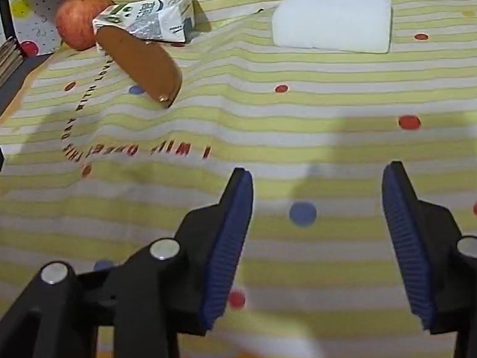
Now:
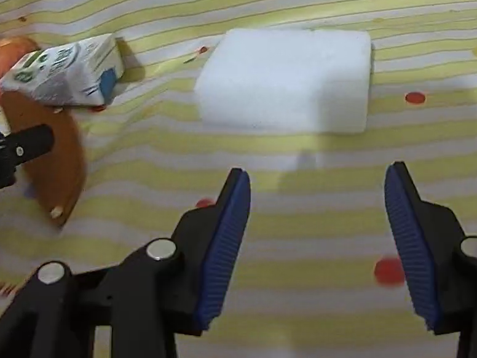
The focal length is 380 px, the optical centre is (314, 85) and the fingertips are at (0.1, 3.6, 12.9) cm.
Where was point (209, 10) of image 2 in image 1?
out of view
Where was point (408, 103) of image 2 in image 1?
[416, 39]
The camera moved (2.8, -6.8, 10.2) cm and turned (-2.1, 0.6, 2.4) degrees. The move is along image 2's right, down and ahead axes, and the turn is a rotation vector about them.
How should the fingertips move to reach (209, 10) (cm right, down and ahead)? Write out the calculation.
Same point in image 1: out of view, so can't triangulate
Estimated depth ≈ 31.5 cm
Right of the camera ≈ -9.1 cm
Down from the camera ≈ -6.5 cm
From the fingertips = (right, down, depth) - fingertips = (-9.1, -6.5, 31.5) - (0.1, 3.6, 12.9) = (-9.2, -10.1, 18.6) cm
Between the fingers? no
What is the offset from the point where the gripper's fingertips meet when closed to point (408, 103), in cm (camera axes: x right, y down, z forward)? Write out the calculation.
Same point in image 1: (416, 39)
Lens distortion: small
Without the rotation = (416, 39) rotated by (2.1, -0.6, -2.4) degrees = (410, 21)
Disparity in y = 21 - 103 = -82 px
Pixels from centre = 21 - 85 = -64 px
Depth = (focal length * move down - pixels from centre * move ahead) / disparity = (380 * (-6.8) - (-64) * 10.2) / (-82) = (-2584 - (-652.8)) / (-82) = -1931.2 / (-82) = 23.6 cm
Right of the camera = (x - centre x) * depth / focal length = (408 - 314) * 23.6 / 380 = 5.8 cm
Down from the camera = (y - centre y) * depth / focal length = (103 - 85) * 23.6 / 380 = 1.1 cm
From the fingertips = (right, down, depth) - fingertips = (5.8, 1.1, 23.6) - (0.1, 3.6, 12.9) = (5.7, -2.5, 10.7) cm
Between the fingers? no
